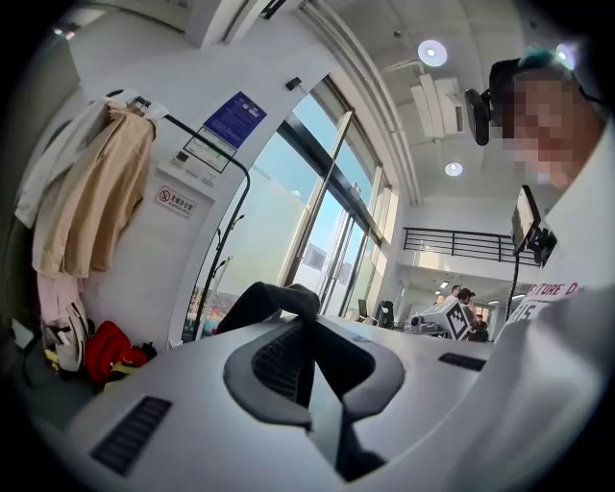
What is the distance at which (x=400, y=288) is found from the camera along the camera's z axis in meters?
4.668

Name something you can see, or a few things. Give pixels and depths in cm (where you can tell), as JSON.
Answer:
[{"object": "black strap", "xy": [267, 300]}, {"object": "coat rack", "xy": [248, 181], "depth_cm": 79.7}, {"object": "beige coat", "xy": [97, 191]}]

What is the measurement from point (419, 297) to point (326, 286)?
4924 millimetres

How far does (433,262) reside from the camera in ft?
11.458

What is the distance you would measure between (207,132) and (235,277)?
48.68 inches

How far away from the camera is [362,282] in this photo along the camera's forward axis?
320.0 cm

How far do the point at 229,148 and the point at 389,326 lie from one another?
453.1cm

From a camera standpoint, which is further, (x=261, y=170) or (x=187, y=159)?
(x=261, y=170)

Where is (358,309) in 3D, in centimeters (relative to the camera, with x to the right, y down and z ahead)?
(118.6, 149.6, 308.7)

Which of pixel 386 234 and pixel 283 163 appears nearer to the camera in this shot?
pixel 283 163

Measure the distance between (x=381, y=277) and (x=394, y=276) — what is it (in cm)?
116.2

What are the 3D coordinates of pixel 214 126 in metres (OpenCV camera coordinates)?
(-0.622, -0.800, 0.712)

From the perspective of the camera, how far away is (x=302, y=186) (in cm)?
178.7

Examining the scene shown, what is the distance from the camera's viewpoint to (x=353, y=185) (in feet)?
7.672

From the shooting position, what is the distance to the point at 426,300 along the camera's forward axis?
4.431 metres

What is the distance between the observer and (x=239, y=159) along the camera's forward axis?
88.6 cm

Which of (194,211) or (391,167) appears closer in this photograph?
(194,211)

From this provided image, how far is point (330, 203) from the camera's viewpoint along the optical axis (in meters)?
2.153
